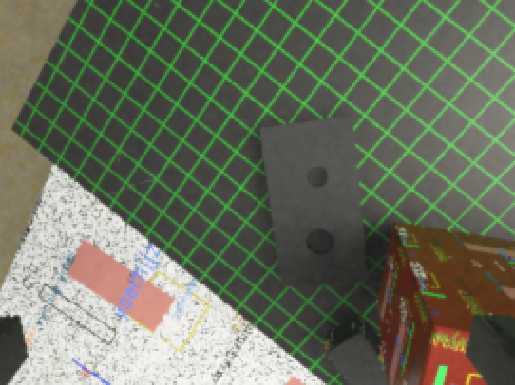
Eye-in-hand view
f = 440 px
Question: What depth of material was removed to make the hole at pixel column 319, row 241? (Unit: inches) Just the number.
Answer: 0.3

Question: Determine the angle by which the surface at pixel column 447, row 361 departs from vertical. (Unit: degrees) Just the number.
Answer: 90

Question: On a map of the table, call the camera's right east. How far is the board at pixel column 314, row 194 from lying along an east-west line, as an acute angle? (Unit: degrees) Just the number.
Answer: 82

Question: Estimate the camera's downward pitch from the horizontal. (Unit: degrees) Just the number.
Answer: 74

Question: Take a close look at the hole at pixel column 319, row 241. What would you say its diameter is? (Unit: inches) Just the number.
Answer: 0.7

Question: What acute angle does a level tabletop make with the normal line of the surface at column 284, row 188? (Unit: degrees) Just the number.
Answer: 90

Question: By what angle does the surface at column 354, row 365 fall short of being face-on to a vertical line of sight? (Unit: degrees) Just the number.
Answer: 0

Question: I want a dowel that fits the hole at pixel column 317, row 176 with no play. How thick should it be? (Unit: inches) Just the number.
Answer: 0.5

